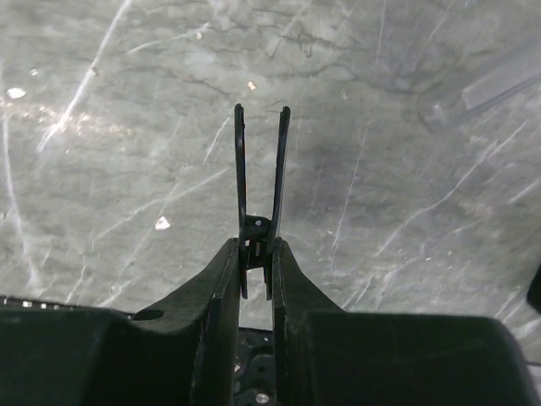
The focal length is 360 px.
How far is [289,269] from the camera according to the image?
108mm

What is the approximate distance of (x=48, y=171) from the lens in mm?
210

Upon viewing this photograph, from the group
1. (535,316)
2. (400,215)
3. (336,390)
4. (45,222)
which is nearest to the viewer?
(336,390)

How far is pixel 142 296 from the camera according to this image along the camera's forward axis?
0.820 ft

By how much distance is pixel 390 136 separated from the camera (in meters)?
0.229

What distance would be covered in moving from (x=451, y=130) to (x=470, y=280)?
0.125 metres

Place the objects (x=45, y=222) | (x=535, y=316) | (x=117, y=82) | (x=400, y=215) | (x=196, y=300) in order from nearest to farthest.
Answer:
(x=196, y=300), (x=117, y=82), (x=45, y=222), (x=400, y=215), (x=535, y=316)

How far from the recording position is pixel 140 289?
24.8 cm

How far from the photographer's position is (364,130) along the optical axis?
0.225 m

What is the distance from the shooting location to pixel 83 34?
0.186m

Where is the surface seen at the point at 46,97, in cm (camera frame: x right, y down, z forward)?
(-12.2, -5.7, 19.5)

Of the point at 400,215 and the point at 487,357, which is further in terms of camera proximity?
the point at 400,215

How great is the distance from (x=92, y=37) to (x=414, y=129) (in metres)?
0.193

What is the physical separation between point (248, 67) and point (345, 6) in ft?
0.204

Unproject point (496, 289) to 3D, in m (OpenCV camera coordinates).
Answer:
(0.181, 0.070, 0.290)

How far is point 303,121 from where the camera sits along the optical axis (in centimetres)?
21.8

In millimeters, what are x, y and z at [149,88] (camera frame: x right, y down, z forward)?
(-67, -64, 200)

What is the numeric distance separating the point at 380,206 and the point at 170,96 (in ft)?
0.497

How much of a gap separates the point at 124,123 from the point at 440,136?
0.640 feet

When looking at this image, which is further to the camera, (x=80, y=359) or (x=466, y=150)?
(x=466, y=150)

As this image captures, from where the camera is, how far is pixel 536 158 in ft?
0.817

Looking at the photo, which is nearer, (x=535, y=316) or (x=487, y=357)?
(x=487, y=357)

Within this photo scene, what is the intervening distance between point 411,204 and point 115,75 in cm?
20.2
